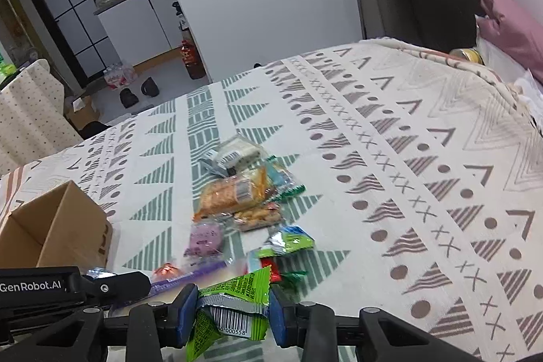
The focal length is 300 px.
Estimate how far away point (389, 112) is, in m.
0.377
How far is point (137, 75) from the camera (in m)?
2.381
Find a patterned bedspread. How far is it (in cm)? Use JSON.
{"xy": [418, 157], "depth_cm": 31.1}
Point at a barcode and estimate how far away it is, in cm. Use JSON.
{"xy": [232, 322], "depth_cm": 12.8}
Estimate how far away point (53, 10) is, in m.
2.155
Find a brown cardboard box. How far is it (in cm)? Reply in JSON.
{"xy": [61, 227], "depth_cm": 29.3}
